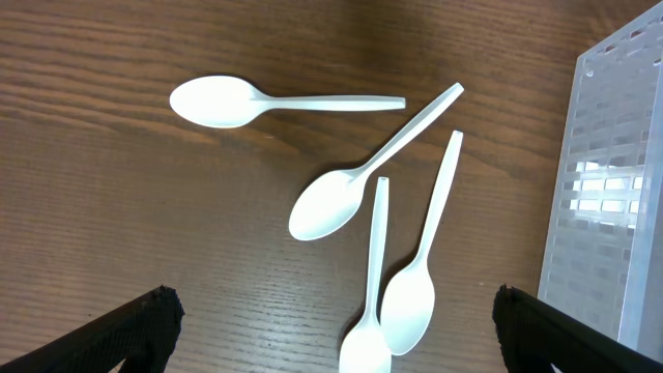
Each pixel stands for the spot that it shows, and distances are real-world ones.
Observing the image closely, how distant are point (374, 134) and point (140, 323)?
0.674ft

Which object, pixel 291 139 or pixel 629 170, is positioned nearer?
pixel 629 170

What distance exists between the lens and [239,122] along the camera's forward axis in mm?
243

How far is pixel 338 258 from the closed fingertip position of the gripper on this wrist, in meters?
0.158

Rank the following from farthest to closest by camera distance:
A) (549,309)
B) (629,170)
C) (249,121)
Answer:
1. (249,121)
2. (629,170)
3. (549,309)

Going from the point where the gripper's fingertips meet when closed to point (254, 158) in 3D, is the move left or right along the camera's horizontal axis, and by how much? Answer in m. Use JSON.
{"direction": "left", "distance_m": 0.059}

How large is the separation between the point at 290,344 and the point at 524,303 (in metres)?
0.205

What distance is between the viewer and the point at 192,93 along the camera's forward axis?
236 mm

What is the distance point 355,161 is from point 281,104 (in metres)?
0.069

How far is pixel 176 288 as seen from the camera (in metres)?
0.246

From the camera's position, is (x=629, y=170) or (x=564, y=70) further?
(x=564, y=70)

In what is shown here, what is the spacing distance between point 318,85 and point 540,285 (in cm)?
22.9

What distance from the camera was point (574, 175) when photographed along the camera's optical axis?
241 millimetres

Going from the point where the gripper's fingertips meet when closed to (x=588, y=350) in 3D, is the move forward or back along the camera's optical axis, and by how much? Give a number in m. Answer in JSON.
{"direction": "back", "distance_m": 0.034}

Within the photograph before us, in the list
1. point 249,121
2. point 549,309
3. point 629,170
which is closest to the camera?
point 549,309

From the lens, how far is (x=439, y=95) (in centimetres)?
25.7

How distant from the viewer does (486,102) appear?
0.849ft

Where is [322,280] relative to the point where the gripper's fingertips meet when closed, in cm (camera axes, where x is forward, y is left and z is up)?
(15.6, 0.8, -3.6)

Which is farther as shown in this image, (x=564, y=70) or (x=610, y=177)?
(x=564, y=70)

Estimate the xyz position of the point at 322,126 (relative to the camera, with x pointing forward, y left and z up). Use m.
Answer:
(0.253, 0.009, 0.045)

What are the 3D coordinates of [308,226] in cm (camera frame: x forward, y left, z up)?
(24.1, 1.9, -2.8)

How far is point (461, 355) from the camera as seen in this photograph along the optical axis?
0.255 m

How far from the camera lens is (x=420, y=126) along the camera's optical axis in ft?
0.838

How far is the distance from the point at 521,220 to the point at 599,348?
22.0cm

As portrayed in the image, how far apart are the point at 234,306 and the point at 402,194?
0.492 feet

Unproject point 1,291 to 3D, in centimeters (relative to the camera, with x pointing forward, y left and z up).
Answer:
(24.1, 24.0, -7.5)

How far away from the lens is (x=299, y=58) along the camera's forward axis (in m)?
0.253
